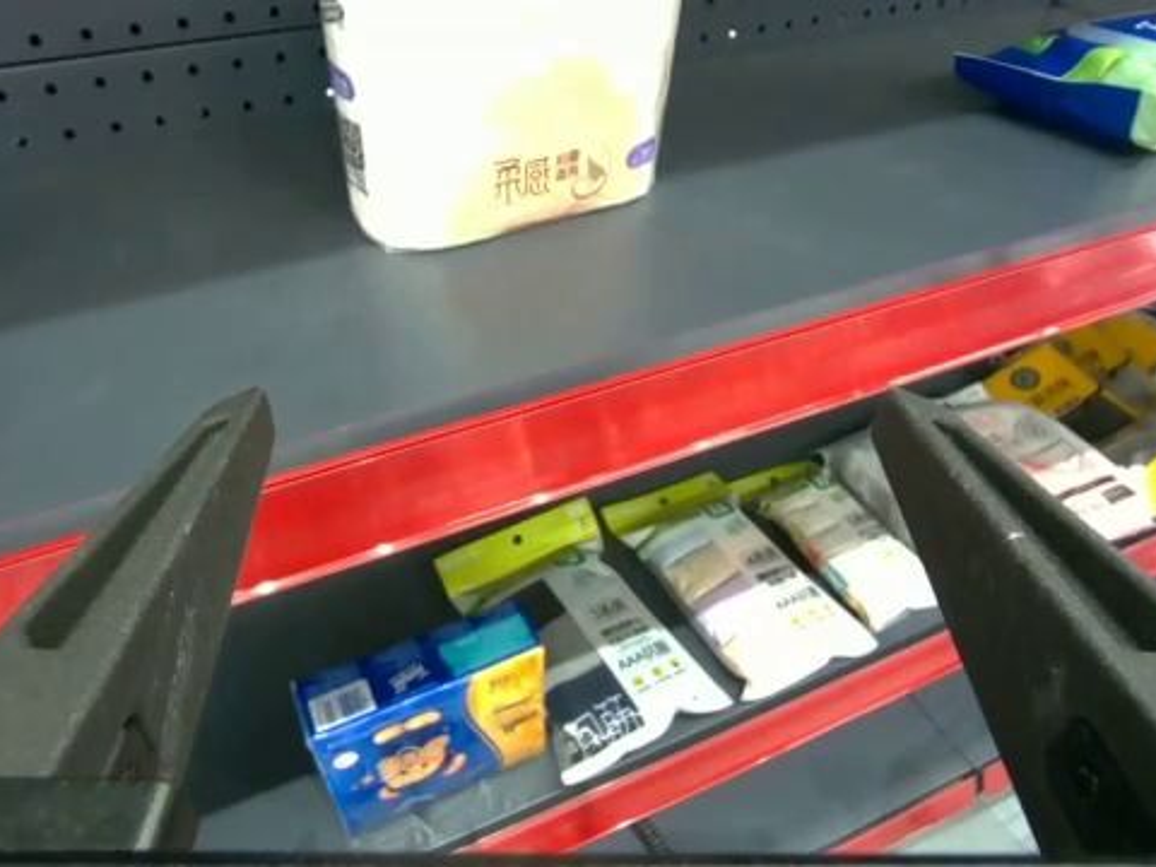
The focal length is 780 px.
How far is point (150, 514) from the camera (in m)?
0.098
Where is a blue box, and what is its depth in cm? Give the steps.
Location: (427, 714)
Endpoints: (317, 761), (542, 676)
Span in pixels = sqrt((542 - 317)^2 + (761 - 676)^2) = 241 px
Real span: about 15.8 cm
Distance = focal length * real span / span in pixels = 780 * 15.8 / 241 = 51.1 cm
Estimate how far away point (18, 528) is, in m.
0.245
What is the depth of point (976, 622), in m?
0.099
